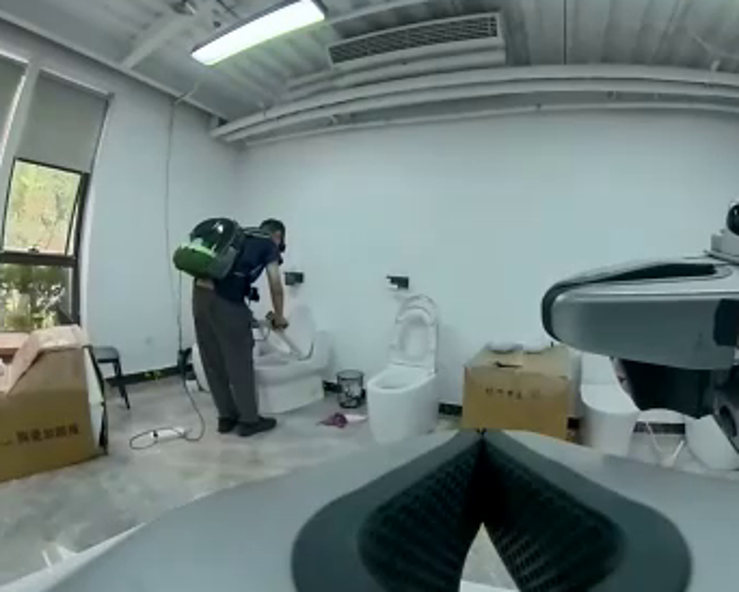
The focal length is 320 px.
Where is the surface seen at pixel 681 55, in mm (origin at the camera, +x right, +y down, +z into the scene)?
(2123, -1782, 1258)

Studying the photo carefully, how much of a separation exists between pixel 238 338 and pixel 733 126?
157.81 inches

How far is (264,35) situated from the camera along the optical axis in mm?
1823

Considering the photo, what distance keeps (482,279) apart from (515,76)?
5.017 ft

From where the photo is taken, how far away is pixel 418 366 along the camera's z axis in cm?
242.9

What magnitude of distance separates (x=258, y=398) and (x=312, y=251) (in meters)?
1.413

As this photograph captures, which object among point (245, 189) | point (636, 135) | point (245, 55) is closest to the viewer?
point (636, 135)

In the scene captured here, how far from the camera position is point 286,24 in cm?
170.0

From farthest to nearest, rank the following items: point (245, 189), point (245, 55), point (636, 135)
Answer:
point (245, 189) > point (245, 55) > point (636, 135)

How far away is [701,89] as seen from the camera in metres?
1.179

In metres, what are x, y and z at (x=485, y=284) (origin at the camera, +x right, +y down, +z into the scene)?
(0.886, -0.085, 2.424)

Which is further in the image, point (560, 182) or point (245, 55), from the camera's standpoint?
point (245, 55)

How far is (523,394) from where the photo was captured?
1513mm

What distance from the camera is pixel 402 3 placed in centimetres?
151.4

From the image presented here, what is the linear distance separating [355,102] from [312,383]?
7.859 ft

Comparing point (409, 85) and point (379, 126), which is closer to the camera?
point (409, 85)

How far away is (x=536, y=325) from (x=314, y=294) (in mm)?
2066

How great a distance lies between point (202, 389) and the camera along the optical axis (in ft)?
10.029

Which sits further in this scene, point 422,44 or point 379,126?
point 379,126

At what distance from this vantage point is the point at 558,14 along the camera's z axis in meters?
1.420

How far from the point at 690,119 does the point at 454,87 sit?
191.8 centimetres

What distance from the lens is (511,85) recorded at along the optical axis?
1859mm

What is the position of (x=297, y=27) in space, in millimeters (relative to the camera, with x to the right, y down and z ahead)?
(-557, -1620, 1718)
